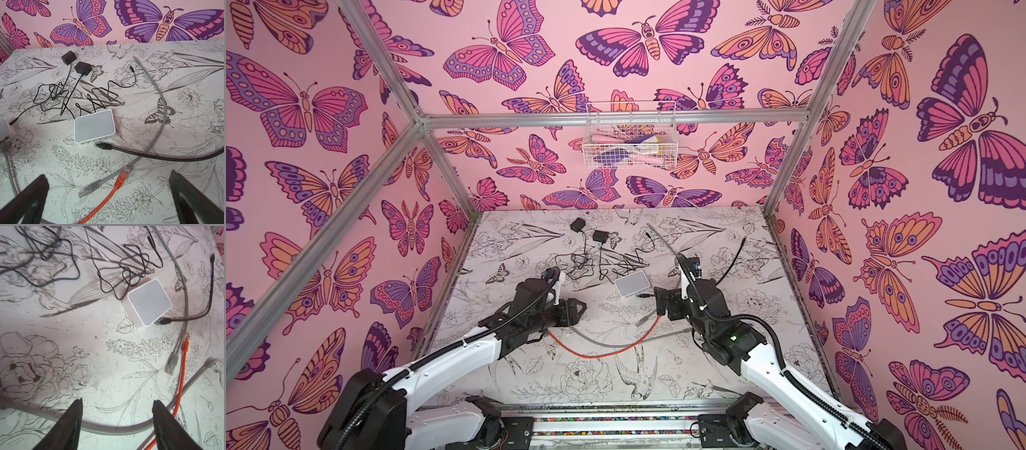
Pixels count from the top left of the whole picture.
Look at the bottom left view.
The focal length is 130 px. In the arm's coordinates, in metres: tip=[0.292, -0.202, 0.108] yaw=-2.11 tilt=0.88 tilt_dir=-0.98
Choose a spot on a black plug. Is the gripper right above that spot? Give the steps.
Black plug: pixel (164, 321)
Spot straight below the gripper: (84, 394)
Error right in the image ≈ 0.158 m
Error up in the image ≈ 0.127 m
Image right, in the arm's axes = (cos(yaw), sin(yaw)) = (cos(-2.11), sin(-2.11)) = (-0.513, -0.858)
Image up, in the arm's axes = (-sin(yaw), cos(yaw)) = (0.858, -0.513)
Move = error right × image right + error up × image up = 0.158 × (-0.513, -0.858) + 0.127 × (0.858, -0.513) = (0.028, -0.201) m
Target = tip + move = (0.292, -0.202) + (0.028, -0.201) = (0.320, -0.403) m
Length of the move = √(0.028² + (-0.201)²) = 0.203 m
Lined up (within 0.02 m)? 0.203 ≥ 0.02, so no
